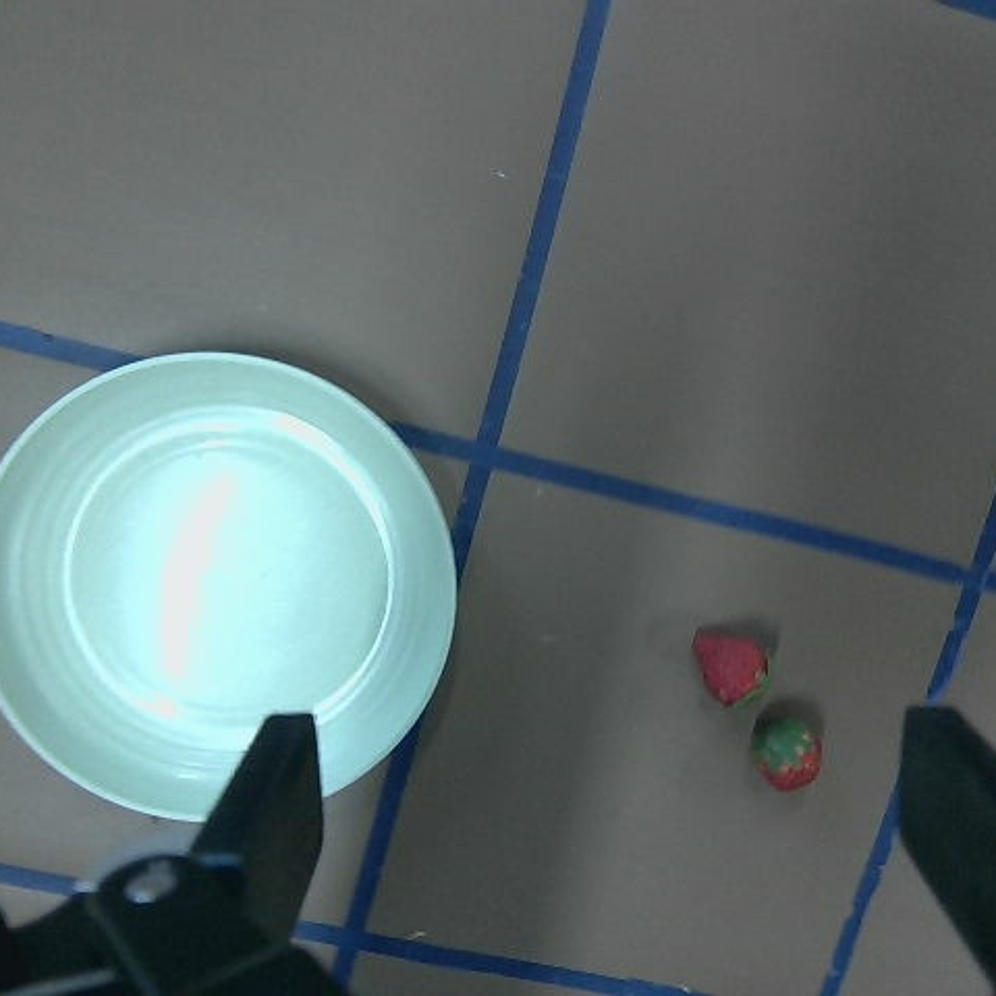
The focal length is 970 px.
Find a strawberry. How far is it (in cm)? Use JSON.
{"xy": [735, 662], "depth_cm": 42.9}
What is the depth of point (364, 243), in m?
0.409
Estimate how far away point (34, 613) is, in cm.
40.7
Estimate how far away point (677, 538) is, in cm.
44.2
